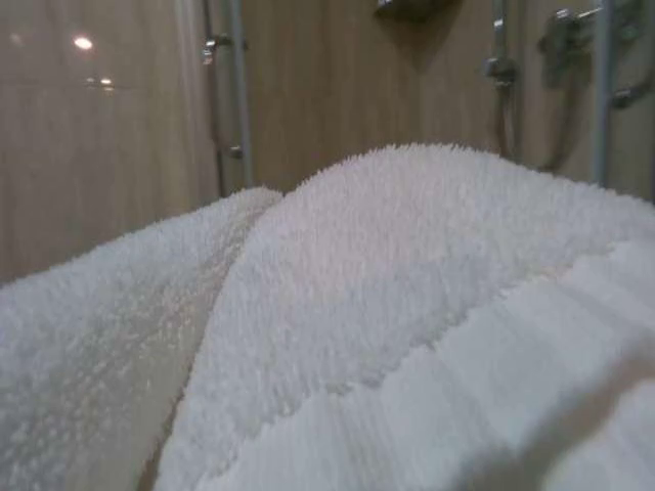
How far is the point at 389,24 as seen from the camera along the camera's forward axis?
123.2 centimetres

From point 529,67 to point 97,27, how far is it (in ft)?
3.780

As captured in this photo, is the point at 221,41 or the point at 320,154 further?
the point at 320,154

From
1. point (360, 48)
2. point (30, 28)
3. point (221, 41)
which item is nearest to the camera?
point (221, 41)

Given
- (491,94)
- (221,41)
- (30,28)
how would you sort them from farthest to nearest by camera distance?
(491,94)
(30,28)
(221,41)

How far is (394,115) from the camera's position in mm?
1250

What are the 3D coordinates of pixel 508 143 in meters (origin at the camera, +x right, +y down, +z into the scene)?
(0.520, -0.235, 0.974)

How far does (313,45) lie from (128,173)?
2.099 ft

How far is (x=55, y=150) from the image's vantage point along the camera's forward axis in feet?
2.730

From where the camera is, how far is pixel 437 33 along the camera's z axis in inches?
46.93

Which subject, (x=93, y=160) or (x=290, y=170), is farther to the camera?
(x=290, y=170)

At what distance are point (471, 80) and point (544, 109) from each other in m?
0.259

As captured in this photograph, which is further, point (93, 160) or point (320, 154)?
point (320, 154)

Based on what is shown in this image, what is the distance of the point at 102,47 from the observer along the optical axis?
0.860 meters

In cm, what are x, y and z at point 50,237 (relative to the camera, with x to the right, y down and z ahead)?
(-71.0, -2.3, 83.7)

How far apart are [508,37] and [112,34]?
1.091 m

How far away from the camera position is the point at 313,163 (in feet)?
3.650

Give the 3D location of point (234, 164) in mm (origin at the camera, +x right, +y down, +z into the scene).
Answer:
(-176, -119, 611)

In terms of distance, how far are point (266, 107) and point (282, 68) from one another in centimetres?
13.4

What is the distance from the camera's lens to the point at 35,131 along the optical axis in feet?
2.669

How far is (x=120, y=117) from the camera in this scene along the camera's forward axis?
0.885 m

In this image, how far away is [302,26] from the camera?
1079 millimetres

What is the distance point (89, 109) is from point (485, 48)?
113.0cm
